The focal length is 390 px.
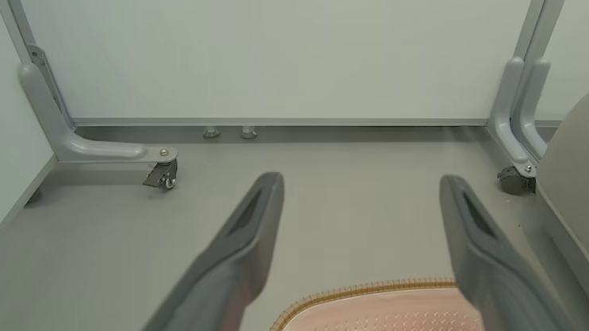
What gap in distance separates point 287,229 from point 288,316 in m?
0.311

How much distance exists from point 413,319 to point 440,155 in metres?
0.518

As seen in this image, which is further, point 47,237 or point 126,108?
point 126,108

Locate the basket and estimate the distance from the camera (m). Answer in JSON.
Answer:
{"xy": [349, 313], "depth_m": 0.459}

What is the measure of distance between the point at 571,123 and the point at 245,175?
0.623m

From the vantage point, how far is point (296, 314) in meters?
0.430

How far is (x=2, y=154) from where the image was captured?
0.636m

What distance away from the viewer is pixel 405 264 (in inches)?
25.83

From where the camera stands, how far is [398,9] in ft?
2.416

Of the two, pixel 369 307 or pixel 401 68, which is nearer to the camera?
pixel 369 307

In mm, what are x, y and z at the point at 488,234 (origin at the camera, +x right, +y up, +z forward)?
(43, -16, 81)

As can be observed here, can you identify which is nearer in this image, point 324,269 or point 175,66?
point 324,269

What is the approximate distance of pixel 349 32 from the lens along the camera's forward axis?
0.765m

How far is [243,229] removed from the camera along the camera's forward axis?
3.66 inches

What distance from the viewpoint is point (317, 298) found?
43.5cm

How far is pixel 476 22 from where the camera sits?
2.459 ft

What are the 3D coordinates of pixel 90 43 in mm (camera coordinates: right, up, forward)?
(-380, 230, 780)

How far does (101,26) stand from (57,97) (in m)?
0.182
